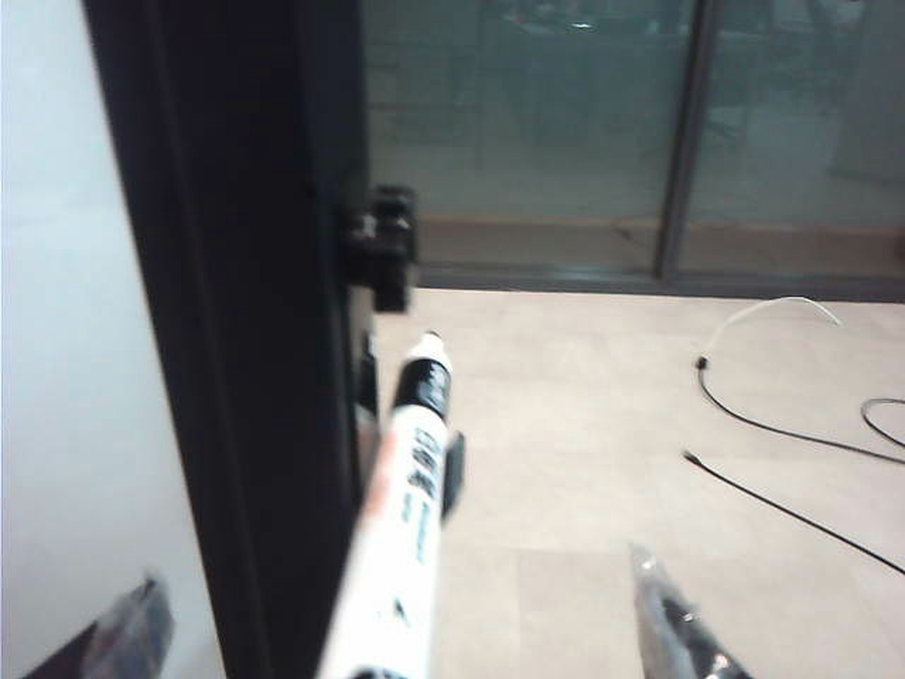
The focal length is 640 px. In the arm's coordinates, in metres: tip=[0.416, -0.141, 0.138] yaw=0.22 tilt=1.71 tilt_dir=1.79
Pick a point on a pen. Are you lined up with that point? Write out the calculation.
Pen: pixel (403, 525)
Where the gripper would land if it went straight down: (400, 617)
Gap right in the image ≈ -0.001 m
Gap up in the image ≈ 0.019 m
Image right, in the arm's axes = (cos(yaw), sin(yaw)) = (cos(0.22), sin(0.22)) = (0.976, 0.218)
Image up, in the arm's axes = (-sin(yaw), cos(yaw)) = (-0.218, 0.976)
Move = gap right × image right + gap up × image up = -0.001 × (0.976, 0.218) + 0.019 × (-0.218, 0.976) = (-0.005, 0.018) m
Goal = tip + move = (0.416, -0.141) + (-0.005, 0.018) = (0.411, -0.123) m
Length of the move = √((-0.005)² + 0.018²) = 0.019 m
Lined up (within 0.02 m)? 0.019 < 0.02, so yes
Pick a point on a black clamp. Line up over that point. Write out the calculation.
Black clamp: pixel (385, 248)
Where the gripper would land if it went straight down: (400, 617)
Gap right in the image ≈ -0.005 m
Gap up in the image ≈ 0.030 m
Image right, in the arm's axes = (cos(yaw), sin(yaw)) = (cos(0.22), sin(0.22)) = (0.976, 0.218)
Image up, in the arm's axes = (-sin(yaw), cos(yaw)) = (-0.218, 0.976)
Move = gap right × image right + gap up × image up = -0.005 × (0.976, 0.218) + 0.030 × (-0.218, 0.976) = (-0.011, 0.028) m
Goal = tip + move = (0.416, -0.141) + (-0.011, 0.028) = (0.405, -0.113) m
Length of the move = √((-0.011)² + 0.028²) = 0.030 m
Lined up before the move (within 0.02 m)? 0.030 ≥ 0.02, so no
